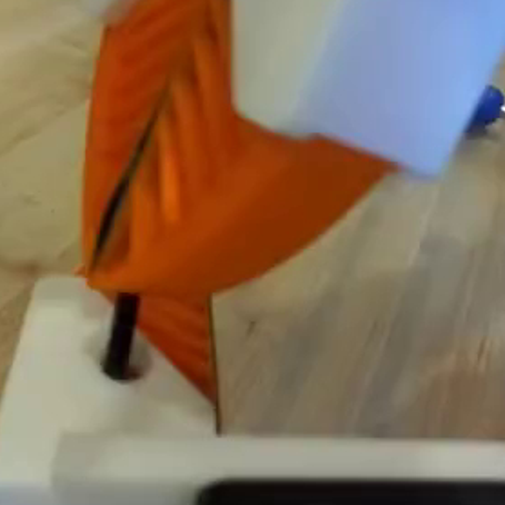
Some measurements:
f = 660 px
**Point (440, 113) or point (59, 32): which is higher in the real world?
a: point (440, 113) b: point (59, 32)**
a

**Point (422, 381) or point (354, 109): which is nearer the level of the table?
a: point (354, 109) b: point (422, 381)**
b

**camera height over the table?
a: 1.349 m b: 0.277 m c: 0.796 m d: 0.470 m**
b

